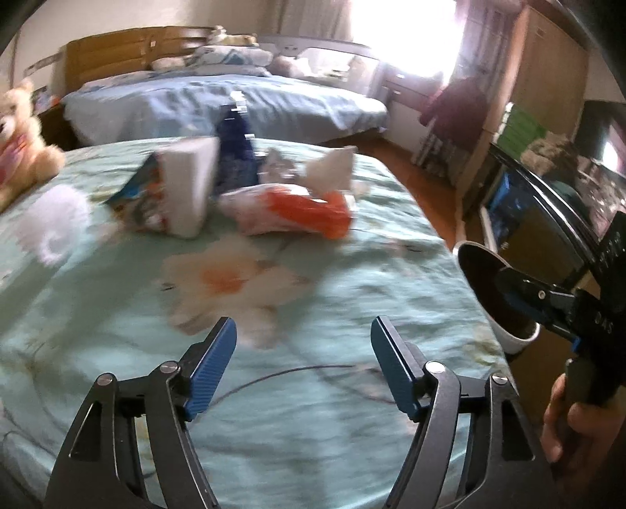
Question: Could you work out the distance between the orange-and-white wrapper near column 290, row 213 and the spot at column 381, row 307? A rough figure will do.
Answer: 107 millimetres

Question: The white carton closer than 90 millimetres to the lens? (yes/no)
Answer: No

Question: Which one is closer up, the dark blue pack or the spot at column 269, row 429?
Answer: The spot at column 269, row 429

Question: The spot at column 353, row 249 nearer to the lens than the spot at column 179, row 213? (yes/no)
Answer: No

